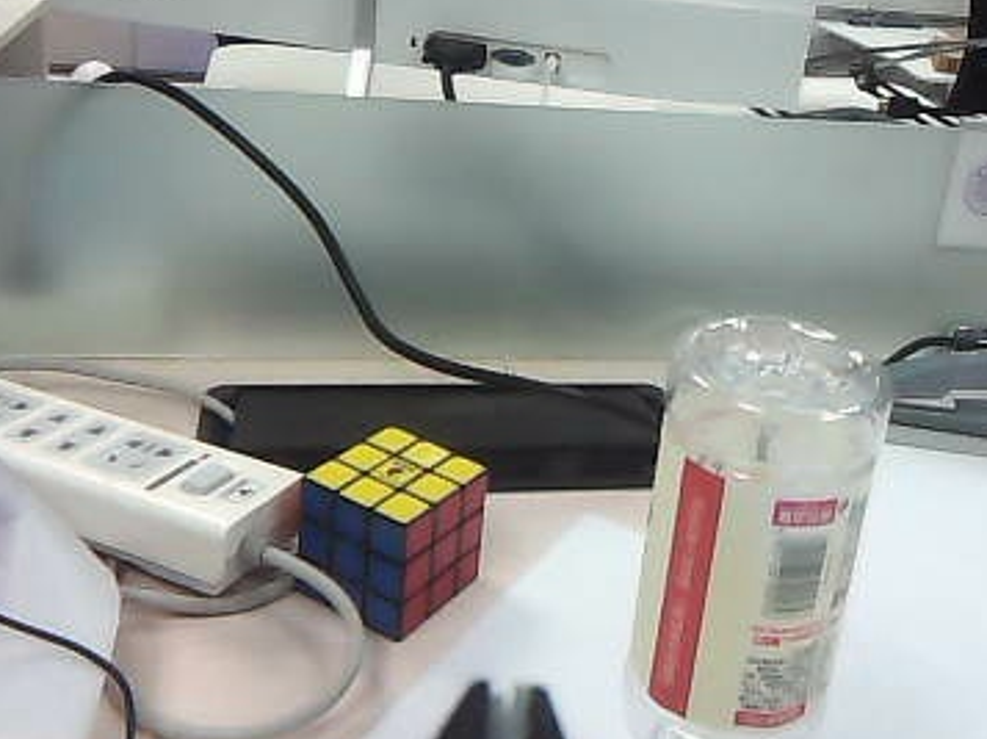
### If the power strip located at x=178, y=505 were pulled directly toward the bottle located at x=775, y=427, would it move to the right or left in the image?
right

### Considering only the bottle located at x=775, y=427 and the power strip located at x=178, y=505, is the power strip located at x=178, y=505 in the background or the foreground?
the background

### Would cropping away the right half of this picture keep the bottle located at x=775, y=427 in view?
no

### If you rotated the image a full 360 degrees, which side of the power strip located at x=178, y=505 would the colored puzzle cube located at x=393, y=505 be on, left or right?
right

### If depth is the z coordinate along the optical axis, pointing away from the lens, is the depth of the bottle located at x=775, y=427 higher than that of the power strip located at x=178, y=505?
no

